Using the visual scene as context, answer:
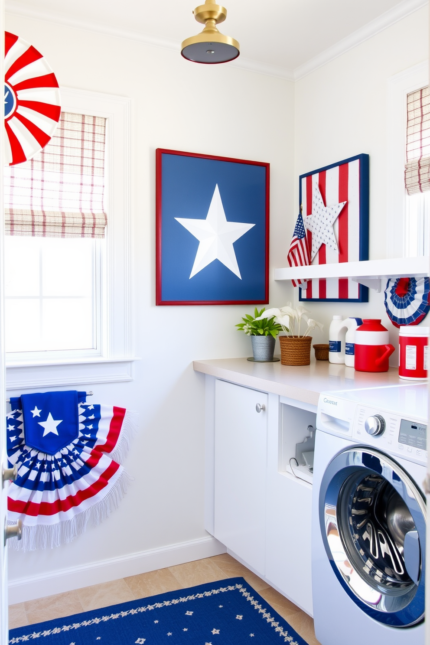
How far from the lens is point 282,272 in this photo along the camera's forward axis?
9.62 feet

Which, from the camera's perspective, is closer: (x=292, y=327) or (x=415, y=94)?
(x=415, y=94)

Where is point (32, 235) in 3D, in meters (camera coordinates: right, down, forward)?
(-0.82, -0.39, 2.41)

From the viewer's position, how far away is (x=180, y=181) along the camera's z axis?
8.90 feet

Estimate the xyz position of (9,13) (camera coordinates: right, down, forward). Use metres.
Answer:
(-0.89, -1.33, 2.31)

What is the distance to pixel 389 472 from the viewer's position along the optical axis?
153 centimetres

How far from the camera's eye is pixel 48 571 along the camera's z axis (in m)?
2.46

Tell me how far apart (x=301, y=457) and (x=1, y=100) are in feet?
5.82

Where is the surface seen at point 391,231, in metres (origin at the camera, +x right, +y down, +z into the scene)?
(0.80, -0.41, 2.42)

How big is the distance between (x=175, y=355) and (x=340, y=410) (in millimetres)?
1182

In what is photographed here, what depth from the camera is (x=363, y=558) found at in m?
1.72

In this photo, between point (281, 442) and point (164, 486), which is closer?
point (281, 442)

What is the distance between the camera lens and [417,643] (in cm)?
145

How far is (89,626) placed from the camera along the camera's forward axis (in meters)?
2.20

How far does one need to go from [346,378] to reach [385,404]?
0.57m

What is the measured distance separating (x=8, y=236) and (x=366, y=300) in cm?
170

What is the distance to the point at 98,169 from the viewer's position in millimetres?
2568

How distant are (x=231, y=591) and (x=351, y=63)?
258cm

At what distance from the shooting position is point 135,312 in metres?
2.65

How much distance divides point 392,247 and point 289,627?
5.46ft

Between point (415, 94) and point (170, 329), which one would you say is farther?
point (170, 329)
